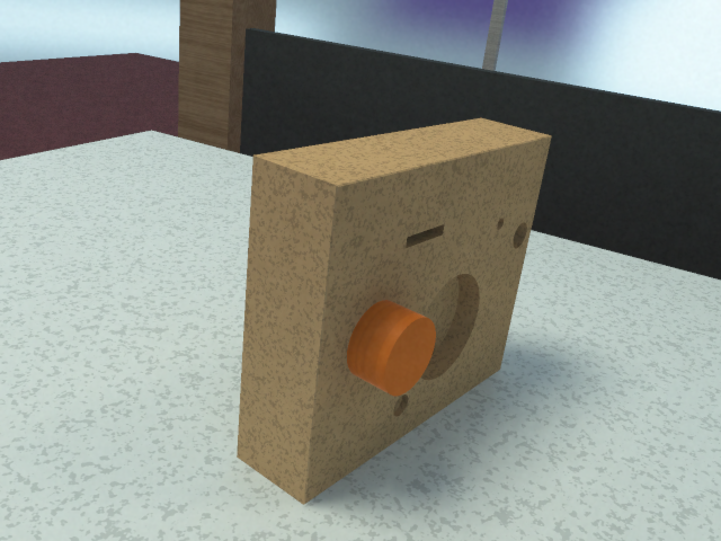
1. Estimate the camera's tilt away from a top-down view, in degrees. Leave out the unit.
67
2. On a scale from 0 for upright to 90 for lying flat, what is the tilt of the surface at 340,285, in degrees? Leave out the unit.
0
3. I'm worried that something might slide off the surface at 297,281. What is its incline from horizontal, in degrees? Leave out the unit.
90
